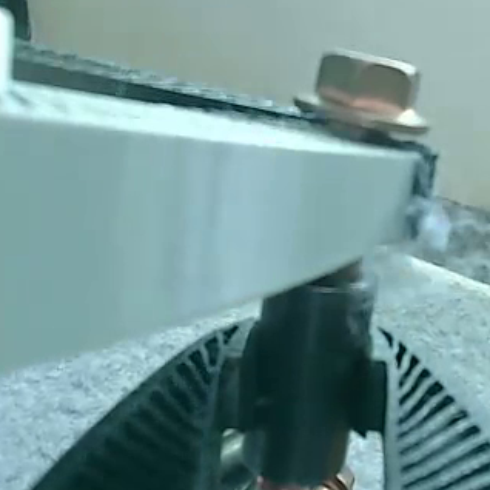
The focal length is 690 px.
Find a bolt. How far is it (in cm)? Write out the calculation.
Position in the image: (364, 90)
Endpoints: (358, 127), (372, 56)
Apparent size = √((372 - 358)² + (127 - 56)²) = 72 px
Actual size ≈ 1.1 cm
Distance = focal length · actual size / apparent size = 690 · 1.1 / 72 = 10.5 cm
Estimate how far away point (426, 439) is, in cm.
9.2
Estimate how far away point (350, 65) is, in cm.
10.3
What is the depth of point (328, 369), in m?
0.110
